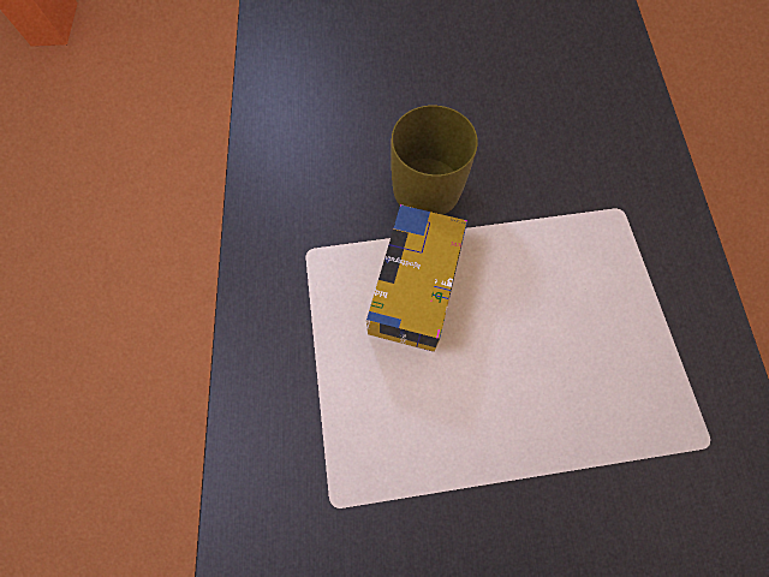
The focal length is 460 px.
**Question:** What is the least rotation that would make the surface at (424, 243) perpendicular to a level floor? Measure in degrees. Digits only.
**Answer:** 90

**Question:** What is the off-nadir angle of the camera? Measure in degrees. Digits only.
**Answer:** 21

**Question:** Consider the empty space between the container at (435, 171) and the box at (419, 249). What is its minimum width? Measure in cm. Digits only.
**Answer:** 1.6

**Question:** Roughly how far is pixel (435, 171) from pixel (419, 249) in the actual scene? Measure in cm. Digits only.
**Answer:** 13.0

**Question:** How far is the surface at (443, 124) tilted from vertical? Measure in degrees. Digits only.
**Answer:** 1

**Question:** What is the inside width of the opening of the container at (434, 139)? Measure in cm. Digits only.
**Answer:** 8.0

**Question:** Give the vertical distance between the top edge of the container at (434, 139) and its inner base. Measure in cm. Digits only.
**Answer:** 8.0

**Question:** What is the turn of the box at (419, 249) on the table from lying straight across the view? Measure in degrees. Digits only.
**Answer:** 75

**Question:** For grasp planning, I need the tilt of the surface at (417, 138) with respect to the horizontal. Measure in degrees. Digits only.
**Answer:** 88

